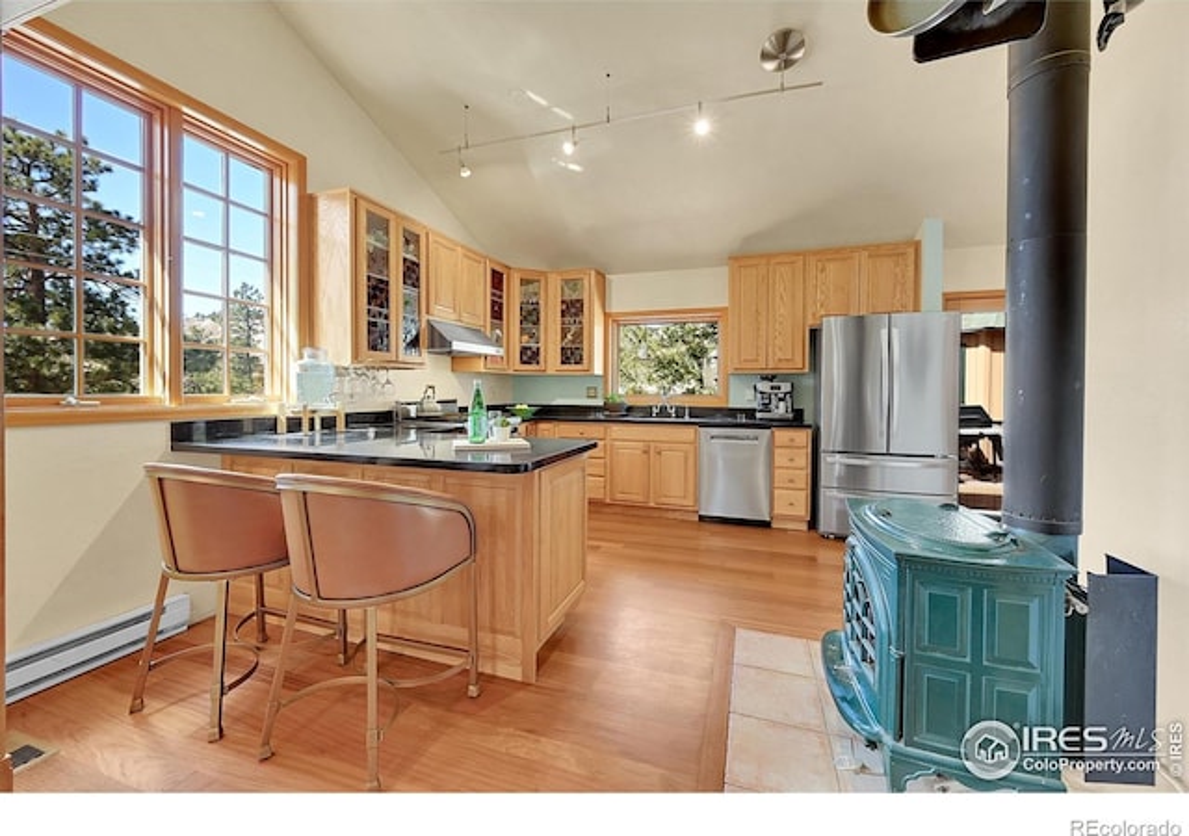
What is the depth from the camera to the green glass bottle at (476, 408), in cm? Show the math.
Opposite edges: (477, 380), (477, 444)
True size across the view ≈ 29.5 cm
Apparent size = 444 − 380 = 64 px
Focal length ≈ 490 px
Depth = focal length × true size ÷ apparent size = 490 × 29.5 ÷ 64 = 225.9 cm
